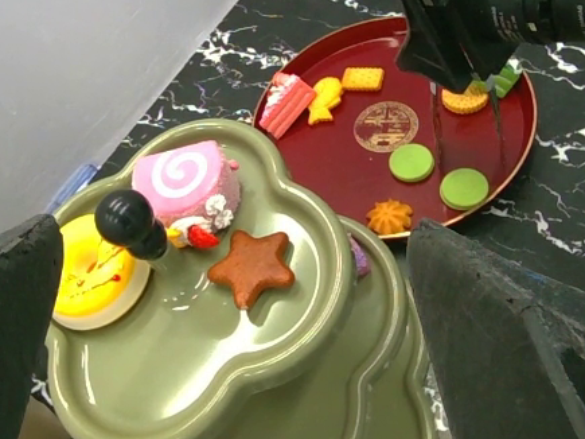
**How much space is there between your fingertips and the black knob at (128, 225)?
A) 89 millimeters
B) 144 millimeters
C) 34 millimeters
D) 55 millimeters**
B

